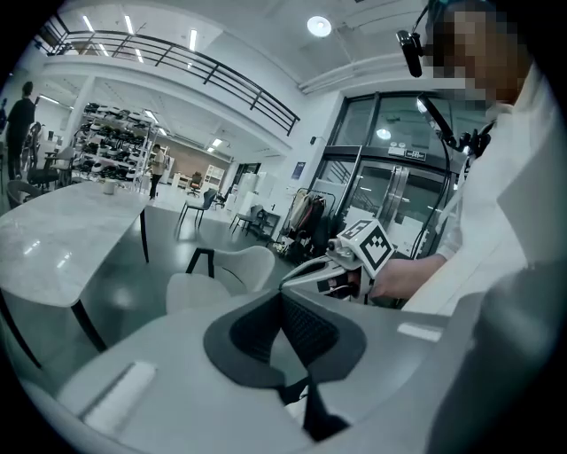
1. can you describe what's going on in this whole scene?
it's a big, bright indoor space with a pale table, several chairs, packed shelves and a railed upper level. someone in a white top is close to the camera on the right, holding a device with a black and white square marker on it. a couple of other people are standing further back.
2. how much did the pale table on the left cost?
can't tell from a photo
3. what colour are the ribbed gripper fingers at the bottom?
black
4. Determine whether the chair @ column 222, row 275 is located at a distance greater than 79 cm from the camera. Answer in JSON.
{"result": true}
